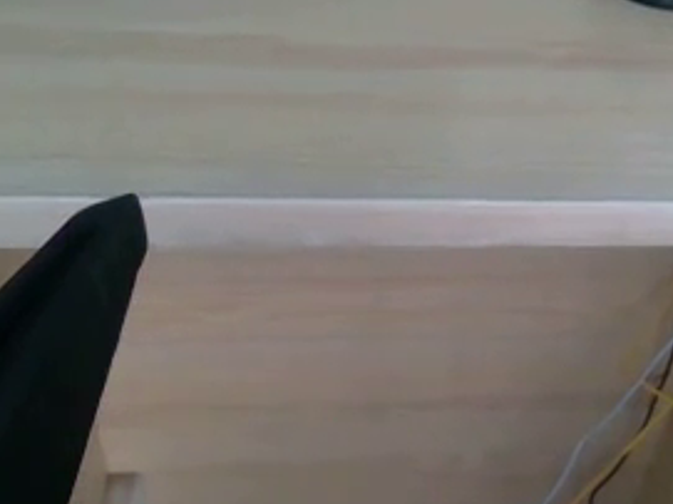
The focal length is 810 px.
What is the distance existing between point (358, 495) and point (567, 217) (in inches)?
36.23

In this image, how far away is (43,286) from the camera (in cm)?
10.6

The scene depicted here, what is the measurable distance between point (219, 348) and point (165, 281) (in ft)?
0.376

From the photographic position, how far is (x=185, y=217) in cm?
26.8

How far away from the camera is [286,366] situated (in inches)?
37.86

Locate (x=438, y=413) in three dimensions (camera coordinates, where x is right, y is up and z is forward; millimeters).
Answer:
(130, -206, 1023)

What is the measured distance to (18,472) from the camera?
0.088 meters

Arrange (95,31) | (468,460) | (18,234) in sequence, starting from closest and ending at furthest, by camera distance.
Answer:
(18,234) < (95,31) < (468,460)

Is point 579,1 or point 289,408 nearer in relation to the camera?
point 579,1

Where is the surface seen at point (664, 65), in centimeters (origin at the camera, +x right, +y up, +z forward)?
(15.0, 8.5, 36.0)

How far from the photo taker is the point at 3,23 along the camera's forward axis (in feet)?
1.218

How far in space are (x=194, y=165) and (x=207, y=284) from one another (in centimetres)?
60.1

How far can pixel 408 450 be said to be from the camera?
1.068 metres

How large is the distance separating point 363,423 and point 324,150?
2.558 feet

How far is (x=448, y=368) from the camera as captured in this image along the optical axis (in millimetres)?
973

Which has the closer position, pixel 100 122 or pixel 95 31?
pixel 100 122

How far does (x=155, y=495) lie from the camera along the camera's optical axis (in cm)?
111.6

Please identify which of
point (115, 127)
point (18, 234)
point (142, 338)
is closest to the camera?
point (18, 234)

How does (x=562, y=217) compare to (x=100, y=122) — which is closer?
(x=562, y=217)

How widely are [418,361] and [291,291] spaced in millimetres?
187

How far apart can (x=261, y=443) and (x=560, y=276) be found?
43.7 cm

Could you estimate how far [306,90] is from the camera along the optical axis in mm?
331

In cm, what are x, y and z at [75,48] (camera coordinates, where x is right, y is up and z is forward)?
(-11.0, 8.6, 35.4)
